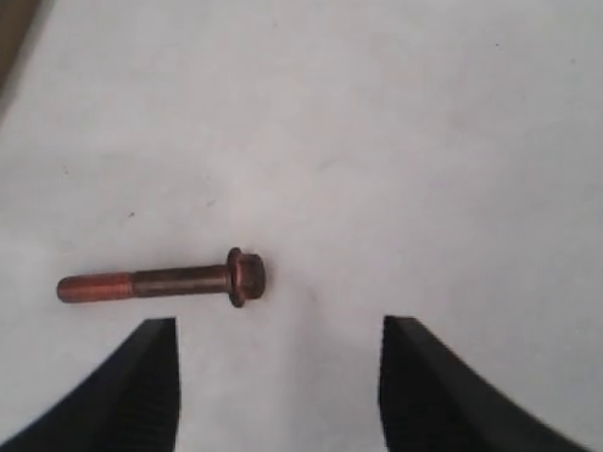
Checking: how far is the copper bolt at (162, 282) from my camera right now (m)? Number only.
0.214
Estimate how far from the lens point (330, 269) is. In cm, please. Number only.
22.3
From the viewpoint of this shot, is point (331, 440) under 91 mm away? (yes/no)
no
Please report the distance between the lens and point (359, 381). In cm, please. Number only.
21.4
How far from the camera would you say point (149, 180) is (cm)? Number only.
23.7
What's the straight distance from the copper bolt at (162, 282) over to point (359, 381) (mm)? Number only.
78
